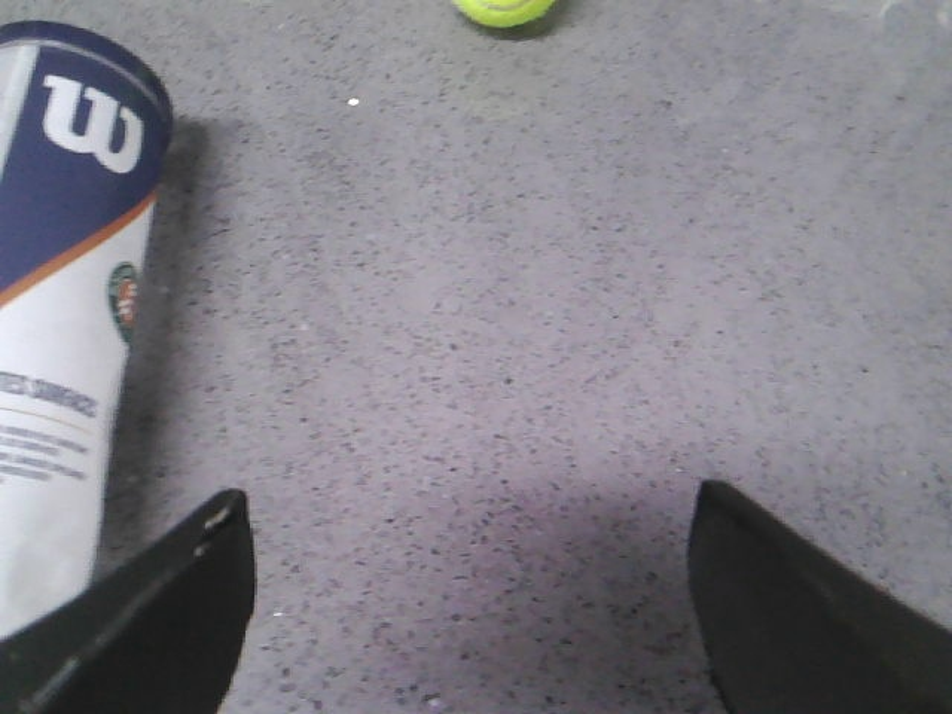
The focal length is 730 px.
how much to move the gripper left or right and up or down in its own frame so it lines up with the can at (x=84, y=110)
left by 14.4cm / up by 5.5cm
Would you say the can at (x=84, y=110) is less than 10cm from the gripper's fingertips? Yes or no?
no
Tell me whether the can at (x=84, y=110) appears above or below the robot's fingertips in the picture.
above
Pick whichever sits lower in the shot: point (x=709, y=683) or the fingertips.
point (x=709, y=683)
